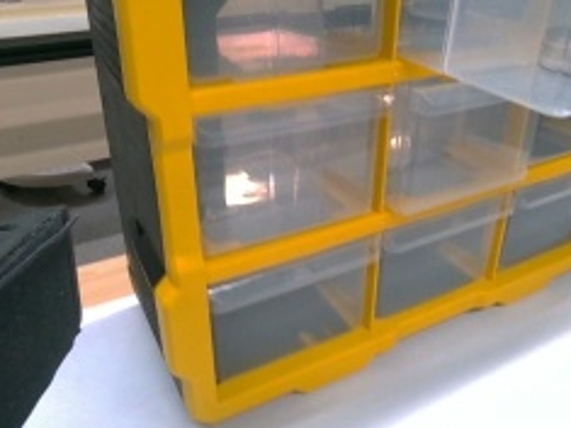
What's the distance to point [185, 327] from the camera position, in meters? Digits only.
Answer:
0.29
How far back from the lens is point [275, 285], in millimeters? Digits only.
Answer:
307
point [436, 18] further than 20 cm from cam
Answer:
Yes
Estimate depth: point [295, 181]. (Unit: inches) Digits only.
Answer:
11
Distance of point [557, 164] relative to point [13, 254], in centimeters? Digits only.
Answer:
41
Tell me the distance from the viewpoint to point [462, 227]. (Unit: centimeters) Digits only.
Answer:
37
